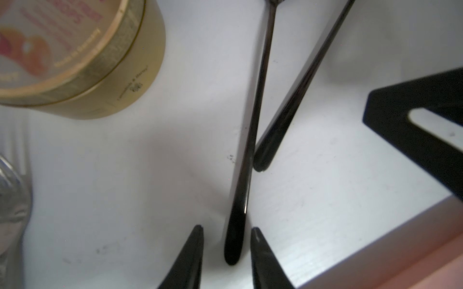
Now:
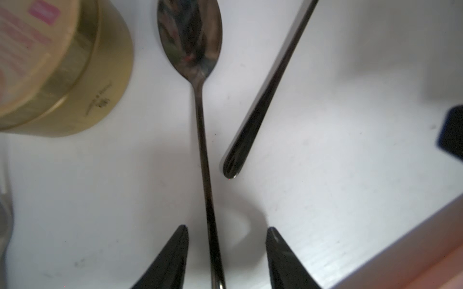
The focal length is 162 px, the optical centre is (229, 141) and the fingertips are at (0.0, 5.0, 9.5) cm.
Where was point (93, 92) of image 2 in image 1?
[131, 75]
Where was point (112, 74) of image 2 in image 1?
[149, 58]
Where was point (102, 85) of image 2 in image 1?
[139, 69]
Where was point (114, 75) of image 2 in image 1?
[150, 59]
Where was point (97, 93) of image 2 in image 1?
[134, 76]
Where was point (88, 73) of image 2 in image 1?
[131, 54]
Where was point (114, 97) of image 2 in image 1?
[146, 82]
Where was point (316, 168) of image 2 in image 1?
[342, 167]
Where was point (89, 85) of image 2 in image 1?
[129, 67]
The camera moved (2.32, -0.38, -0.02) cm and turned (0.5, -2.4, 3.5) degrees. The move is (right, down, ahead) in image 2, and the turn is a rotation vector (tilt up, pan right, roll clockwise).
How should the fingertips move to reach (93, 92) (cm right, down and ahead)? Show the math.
Match in image 1: (131, 75)
Lens distortion: small
Corrected for the turn = (131, 75) rotated by (-0.5, 2.4, -3.5) degrees = (137, 84)
Disparity in x = 137 − 93 = 44 px
Pixels from centre = 137 − 229 = -92 px
Depth = (focal length × move right − pixels from centre × move ahead) ÷ disparity = (162 × 2.32 − (-92) × (-0.02)) ÷ 44 = (375.84 − 1.84) ÷ 44 = 374 ÷ 44 = 8.5 cm
Right of the camera ≈ -7.1 cm
Down from the camera ≈ -2.4 cm
From the fingertips = (right, down, depth) − fingertips = (-7.1, -2.4, 8.5) − (0.0, 5.0, 9.5) = (-7.1, -7.4, -1.0) cm
Would closing now pinch that exact spot? no
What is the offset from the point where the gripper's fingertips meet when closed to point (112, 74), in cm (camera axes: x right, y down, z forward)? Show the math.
Match in image 1: (149, 58)
Lens distortion: small
Corrected for the turn = (149, 58) rotated by (-0.5, 2.4, -3.5) degrees = (153, 66)
Disparity in x = 153 − 112 = 41 px
Pixels from centre = 153 − 229 = -76 px
Depth = (focal length × move right − pixels from centre × move ahead) ÷ disparity = (162 × 2.32 − (-76) × (-0.02)) ÷ 41 = (375.84 − 1.52) ÷ 41 = 374.32 ÷ 41 = 9.1 cm
Right of the camera ≈ -6.6 cm
Down from the camera ≈ -3.5 cm
From the fingertips = (right, down, depth) − fingertips = (-6.6, -3.5, 9.1) − (0.0, 5.0, 9.5) = (-6.6, -8.5, -0.4) cm
Would closing now pinch that exact spot? no
